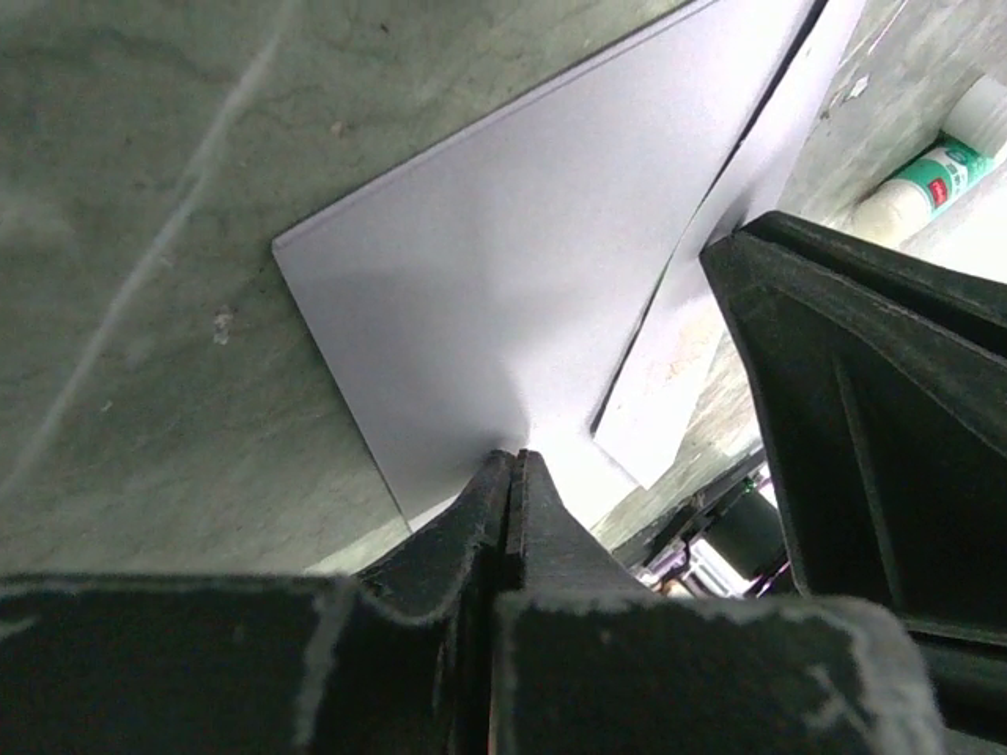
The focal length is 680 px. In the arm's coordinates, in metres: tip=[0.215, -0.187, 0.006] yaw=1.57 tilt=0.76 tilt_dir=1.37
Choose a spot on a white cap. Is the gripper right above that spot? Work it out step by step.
White cap: at (990, 118)
Spot straight below the gripper: (503, 451)
Offset right in the picture ≈ 0.196 m
Offset up in the picture ≈ -0.005 m (as if seen from straight overhead; perspective puts the point's pixel above the landing spot)
Picture right, in the arm's axes = (cos(yaw), sin(yaw)) = (cos(1.57), sin(1.57)) = (0.001, 1.000)
Picture up, in the arm's axes = (-sin(yaw), cos(yaw)) = (-1.000, 0.001)
Move = offset right * picture right + offset up * picture up = 0.196 * (0.001, 1.000) + (-0.005) * (-1.000, 0.001) = (0.005, 0.196) m
New position = tip + move = (0.215, -0.187) + (0.005, 0.196) = (0.220, 0.009) m
Distance to move = sqrt(0.005^2 + 0.196^2) = 0.196 m
Lined up (within 0.02 m)? 0.196 >= 0.02, so no
